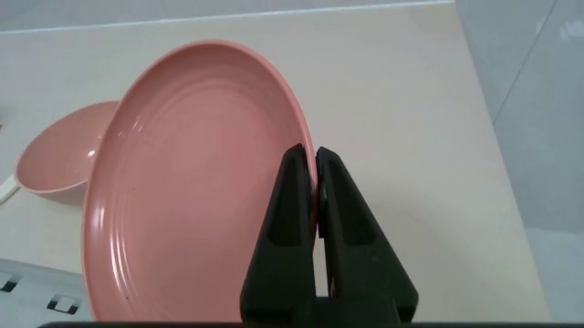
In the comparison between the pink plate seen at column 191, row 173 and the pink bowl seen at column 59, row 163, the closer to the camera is the pink plate.
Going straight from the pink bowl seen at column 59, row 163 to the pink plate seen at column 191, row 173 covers 311 mm.
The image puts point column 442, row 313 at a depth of 236 mm.
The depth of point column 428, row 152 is 340 mm.
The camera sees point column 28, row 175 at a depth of 341 mm.
